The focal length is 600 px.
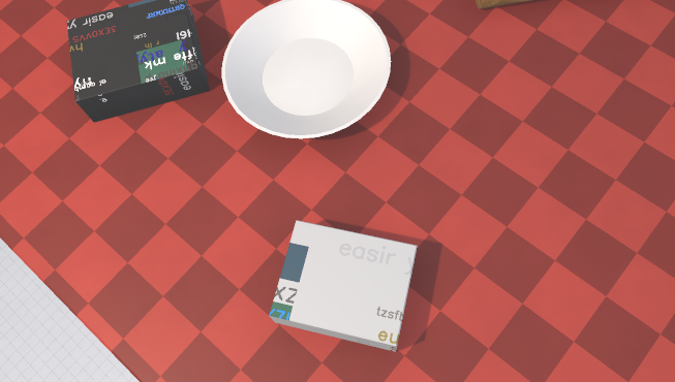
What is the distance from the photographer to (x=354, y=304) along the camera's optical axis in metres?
0.419

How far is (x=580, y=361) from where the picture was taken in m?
0.420

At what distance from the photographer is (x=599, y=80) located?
50.6cm

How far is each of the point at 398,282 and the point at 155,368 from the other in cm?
18.8

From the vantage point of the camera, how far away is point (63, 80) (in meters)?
0.543

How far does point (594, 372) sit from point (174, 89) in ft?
1.286

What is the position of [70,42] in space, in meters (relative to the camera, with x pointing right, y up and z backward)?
(-0.230, 0.128, -0.513)

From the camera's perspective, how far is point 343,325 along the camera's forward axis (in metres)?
0.413

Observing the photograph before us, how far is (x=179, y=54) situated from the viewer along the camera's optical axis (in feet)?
1.642

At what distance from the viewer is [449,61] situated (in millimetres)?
523

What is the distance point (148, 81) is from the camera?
493 millimetres

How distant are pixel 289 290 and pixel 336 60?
214 millimetres

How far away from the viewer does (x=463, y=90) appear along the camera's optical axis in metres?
0.511

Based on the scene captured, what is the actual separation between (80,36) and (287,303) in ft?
0.980

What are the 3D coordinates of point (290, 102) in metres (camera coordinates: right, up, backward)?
(-0.040, 0.075, -0.513)

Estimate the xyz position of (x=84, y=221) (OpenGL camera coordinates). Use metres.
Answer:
(-0.207, -0.025, -0.487)

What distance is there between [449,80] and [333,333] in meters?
0.237
